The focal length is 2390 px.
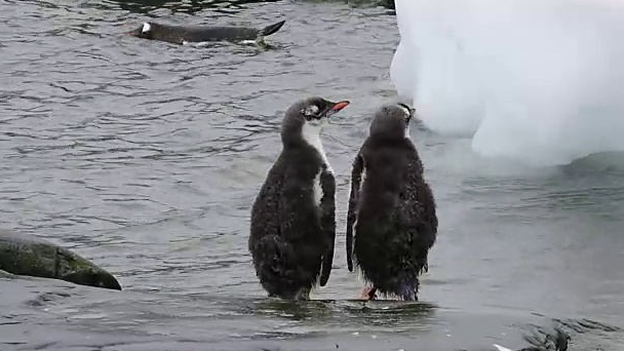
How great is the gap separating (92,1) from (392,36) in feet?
23.8

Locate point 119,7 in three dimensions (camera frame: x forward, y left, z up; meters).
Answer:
(36.85, 2.97, 2.59)

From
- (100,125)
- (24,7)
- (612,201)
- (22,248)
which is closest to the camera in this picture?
(22,248)

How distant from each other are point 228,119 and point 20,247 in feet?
36.0

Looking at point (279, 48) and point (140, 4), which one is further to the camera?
point (140, 4)

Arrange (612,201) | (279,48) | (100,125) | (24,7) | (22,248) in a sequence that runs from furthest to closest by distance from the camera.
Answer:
(24,7), (279,48), (100,125), (612,201), (22,248)

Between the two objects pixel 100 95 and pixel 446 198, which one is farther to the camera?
pixel 100 95

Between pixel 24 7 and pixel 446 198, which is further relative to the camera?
pixel 24 7

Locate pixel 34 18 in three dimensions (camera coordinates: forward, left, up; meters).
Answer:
(33.63, 3.91, 2.21)

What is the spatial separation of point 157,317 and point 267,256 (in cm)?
258

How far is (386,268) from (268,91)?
44.6 ft

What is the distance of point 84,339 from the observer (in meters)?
8.13

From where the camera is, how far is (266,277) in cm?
1170

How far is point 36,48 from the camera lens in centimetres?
2936

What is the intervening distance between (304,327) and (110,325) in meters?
0.72

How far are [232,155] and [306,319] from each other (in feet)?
36.4

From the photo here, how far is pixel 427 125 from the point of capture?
801 inches

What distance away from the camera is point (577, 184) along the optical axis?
16873 millimetres

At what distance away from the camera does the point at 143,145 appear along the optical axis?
21017mm

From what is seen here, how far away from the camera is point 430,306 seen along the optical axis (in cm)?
1038

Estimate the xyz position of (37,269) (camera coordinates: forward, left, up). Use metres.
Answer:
(11.92, 1.37, -0.47)

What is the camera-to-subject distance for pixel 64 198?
17.8 meters

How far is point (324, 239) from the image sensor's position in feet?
37.9
